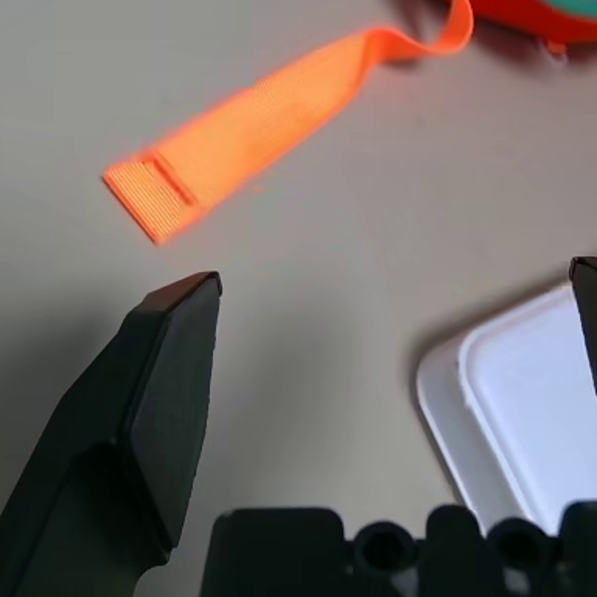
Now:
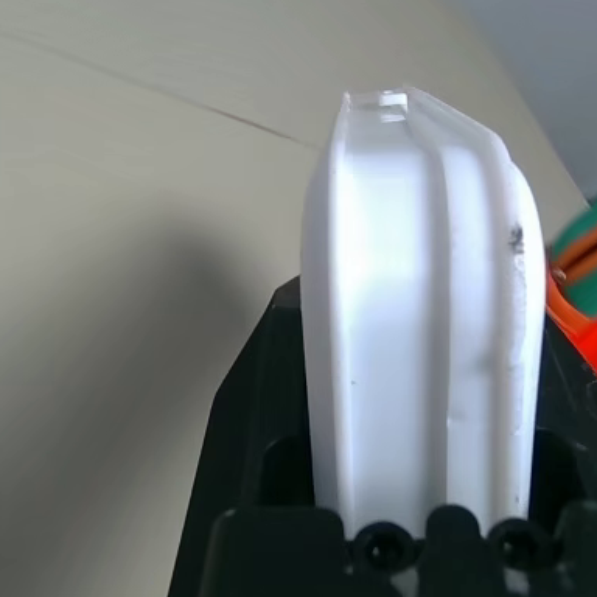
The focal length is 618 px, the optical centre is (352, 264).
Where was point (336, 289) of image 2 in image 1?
moved
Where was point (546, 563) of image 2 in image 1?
on the gripper
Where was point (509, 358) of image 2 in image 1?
moved
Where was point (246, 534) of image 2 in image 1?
on the gripper
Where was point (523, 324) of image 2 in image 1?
moved
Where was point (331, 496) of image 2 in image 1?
moved
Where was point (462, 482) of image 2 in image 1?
moved
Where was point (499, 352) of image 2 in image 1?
moved
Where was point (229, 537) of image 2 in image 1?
on the gripper
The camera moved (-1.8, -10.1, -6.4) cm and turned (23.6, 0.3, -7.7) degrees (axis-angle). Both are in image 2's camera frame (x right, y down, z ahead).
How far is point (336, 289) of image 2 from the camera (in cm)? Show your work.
Match in image 1: it moved, so can't triangulate
Depth by eye ≈ 7.3 cm
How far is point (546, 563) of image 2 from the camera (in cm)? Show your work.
Match in image 1: it moves with the camera, so can't triangulate
Depth by eye ≈ 6.4 cm
